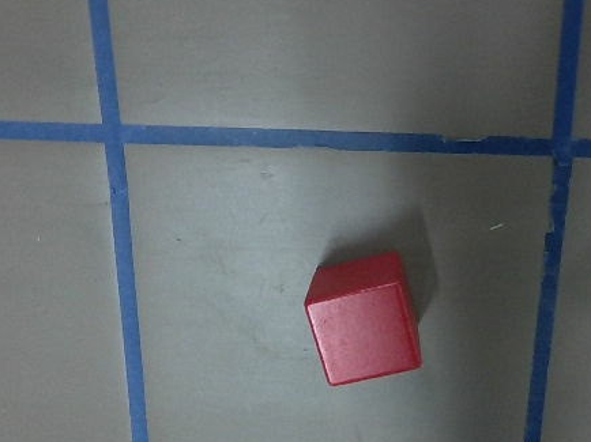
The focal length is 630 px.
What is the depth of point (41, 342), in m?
0.373
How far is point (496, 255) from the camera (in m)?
0.349
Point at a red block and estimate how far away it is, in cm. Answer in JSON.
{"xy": [358, 299], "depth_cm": 30.6}
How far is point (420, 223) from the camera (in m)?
0.345
